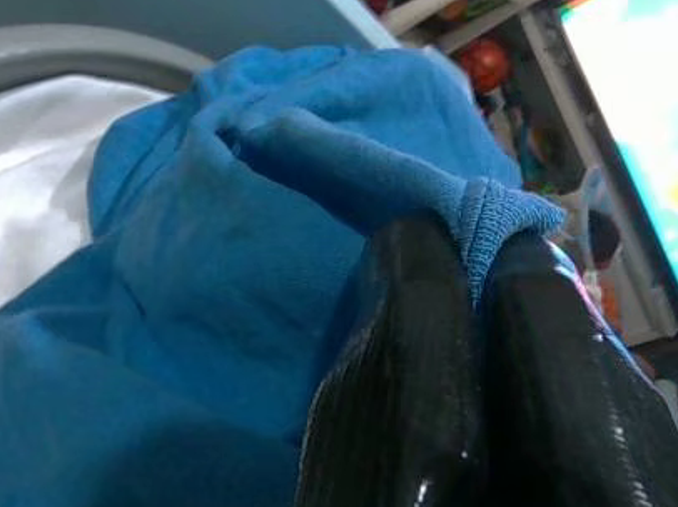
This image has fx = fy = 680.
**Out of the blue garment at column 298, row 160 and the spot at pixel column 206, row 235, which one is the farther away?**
spot at pixel column 206, row 235

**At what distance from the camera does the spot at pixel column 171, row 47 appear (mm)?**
318

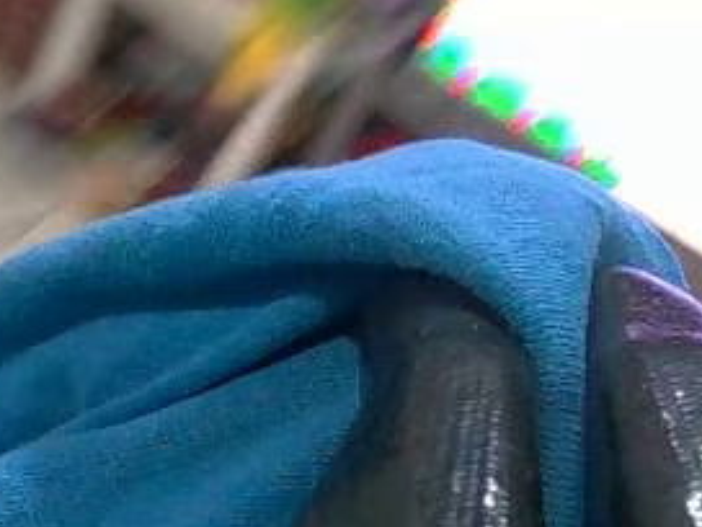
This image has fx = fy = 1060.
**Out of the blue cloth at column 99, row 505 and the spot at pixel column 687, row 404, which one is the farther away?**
blue cloth at column 99, row 505

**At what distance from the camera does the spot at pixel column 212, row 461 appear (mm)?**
98

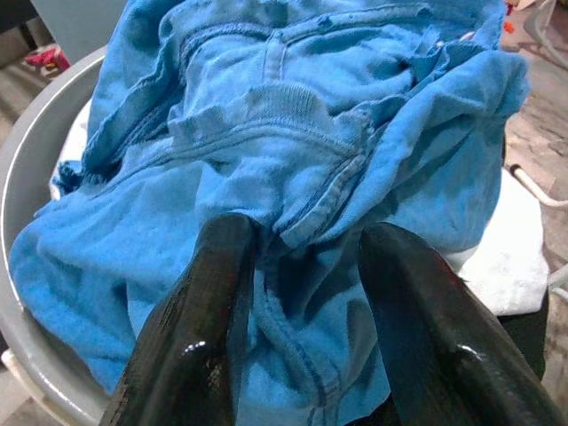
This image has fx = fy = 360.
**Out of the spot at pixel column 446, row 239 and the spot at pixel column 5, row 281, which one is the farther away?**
spot at pixel column 5, row 281

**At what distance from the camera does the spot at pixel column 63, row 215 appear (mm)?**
154

